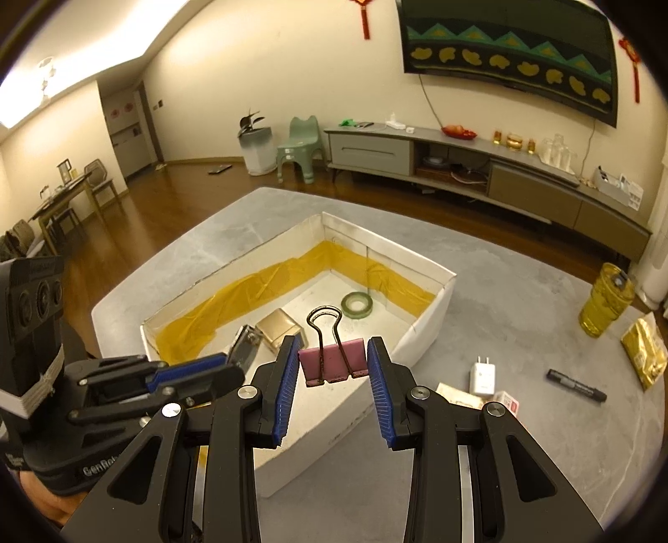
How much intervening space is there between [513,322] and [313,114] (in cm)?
222.3

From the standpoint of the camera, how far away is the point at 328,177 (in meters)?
2.035

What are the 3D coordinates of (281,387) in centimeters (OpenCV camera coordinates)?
(-1.7, 3.9, 8.4)

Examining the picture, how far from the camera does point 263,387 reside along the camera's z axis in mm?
84

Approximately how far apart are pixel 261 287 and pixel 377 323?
0.581 ft

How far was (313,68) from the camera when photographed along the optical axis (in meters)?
1.610

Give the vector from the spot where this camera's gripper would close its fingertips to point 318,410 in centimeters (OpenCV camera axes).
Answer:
(-1.6, 12.6, 15.3)

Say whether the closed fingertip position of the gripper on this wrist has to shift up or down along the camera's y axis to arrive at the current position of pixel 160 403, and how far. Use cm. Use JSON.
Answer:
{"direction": "down", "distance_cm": 2.7}

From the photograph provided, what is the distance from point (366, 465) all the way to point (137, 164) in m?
6.177

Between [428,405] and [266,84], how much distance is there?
2761 mm

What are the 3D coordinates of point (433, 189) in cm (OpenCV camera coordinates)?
(71.8, -60.7, 163.5)

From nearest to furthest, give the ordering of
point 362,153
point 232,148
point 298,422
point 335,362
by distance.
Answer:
point 335,362, point 298,422, point 362,153, point 232,148

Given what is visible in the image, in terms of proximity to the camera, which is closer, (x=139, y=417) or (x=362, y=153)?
(x=139, y=417)

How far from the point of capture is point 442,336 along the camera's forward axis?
1.114 feet

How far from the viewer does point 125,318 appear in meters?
0.432

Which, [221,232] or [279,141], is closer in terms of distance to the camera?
[221,232]

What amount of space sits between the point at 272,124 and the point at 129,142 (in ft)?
13.410

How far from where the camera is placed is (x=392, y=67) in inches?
51.36

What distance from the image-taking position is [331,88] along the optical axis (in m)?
1.668

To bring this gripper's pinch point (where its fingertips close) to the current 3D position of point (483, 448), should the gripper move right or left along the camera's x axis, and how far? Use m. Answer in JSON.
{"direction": "right", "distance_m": 0.045}

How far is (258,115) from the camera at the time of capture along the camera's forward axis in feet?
7.291

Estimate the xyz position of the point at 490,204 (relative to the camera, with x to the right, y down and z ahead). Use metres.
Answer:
(1.097, -0.495, 1.477)

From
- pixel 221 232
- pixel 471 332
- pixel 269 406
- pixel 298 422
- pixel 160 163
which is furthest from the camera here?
pixel 160 163

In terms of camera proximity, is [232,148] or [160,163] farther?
[160,163]

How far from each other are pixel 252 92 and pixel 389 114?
1526 mm

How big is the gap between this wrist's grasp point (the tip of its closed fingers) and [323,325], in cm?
24.6

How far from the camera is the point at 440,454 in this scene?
0.050 m
